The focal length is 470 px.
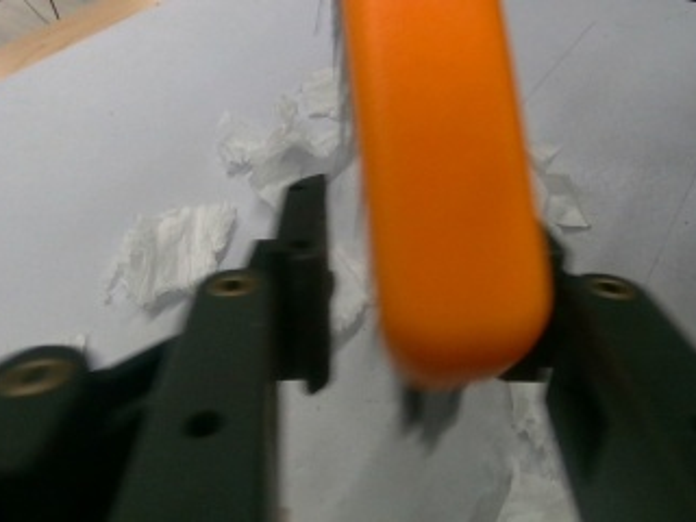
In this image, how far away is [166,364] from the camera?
6.6 centimetres

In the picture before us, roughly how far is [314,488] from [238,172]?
15.5 cm

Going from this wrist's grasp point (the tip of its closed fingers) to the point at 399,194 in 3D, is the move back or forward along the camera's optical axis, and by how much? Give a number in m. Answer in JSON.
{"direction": "back", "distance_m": 0.031}

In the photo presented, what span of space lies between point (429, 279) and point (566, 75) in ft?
0.837

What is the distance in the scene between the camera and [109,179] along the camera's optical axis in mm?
246

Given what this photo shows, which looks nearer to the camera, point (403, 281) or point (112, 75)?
point (403, 281)

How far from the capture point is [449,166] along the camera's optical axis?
77 millimetres

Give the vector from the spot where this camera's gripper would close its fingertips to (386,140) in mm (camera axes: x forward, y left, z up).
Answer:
(-30, 2, 15)

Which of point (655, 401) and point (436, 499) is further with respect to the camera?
point (436, 499)

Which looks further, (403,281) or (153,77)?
(153,77)

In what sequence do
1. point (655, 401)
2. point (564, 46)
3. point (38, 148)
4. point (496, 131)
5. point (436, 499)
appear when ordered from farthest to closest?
point (564, 46), point (38, 148), point (436, 499), point (496, 131), point (655, 401)

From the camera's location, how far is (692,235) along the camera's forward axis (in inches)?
7.63

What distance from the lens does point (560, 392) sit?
8.1 centimetres

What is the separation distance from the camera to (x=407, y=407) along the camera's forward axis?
0.160 m

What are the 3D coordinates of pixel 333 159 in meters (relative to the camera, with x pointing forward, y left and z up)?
(0.240, 0.007, 0.051)

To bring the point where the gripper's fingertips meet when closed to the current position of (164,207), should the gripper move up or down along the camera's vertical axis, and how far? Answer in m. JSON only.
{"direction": "up", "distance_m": 0.021}

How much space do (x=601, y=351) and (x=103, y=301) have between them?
190mm

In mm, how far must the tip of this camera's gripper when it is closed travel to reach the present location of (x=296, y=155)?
146

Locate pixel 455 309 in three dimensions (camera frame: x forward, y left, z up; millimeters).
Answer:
(74, -17, -8)

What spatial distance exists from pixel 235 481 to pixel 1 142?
0.304 meters

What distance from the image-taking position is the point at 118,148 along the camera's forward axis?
10.30 inches

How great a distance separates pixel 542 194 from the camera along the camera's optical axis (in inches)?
8.07

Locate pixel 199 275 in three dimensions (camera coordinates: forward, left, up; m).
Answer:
(0.198, 0.062, -0.006)

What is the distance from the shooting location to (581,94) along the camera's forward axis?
0.851 ft

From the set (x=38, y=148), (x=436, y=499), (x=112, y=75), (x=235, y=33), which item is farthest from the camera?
(x=235, y=33)

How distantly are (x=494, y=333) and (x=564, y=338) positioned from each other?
0.60 inches
